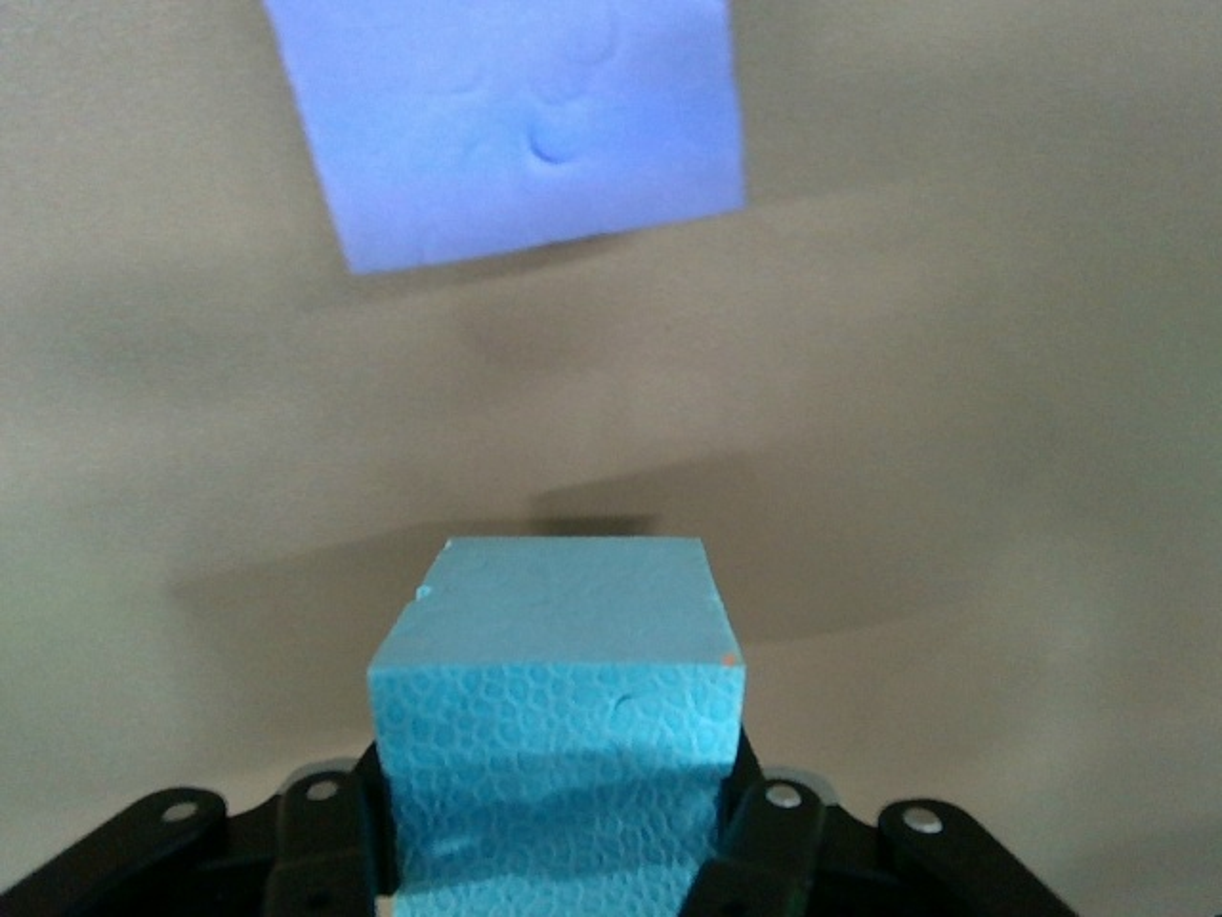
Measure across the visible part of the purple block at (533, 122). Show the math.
Real size ≈ 6.1 cm
Edges: (305, 137), (738, 109)
Size in pixels = √((738 − 305)² + (137 − 109)²) = 434 px
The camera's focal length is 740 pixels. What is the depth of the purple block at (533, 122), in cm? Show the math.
Distance = focal length × real size ÷ size in pixels = 740 × 6.1 ÷ 434 = 10.4 cm
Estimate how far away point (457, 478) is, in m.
0.197
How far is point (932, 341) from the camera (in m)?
0.190
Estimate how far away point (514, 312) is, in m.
0.175
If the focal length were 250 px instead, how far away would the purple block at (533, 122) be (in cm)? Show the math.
Distance = focal length × real size ÷ size in pixels = 250 × 6.1 ÷ 434 = 3.5 cm
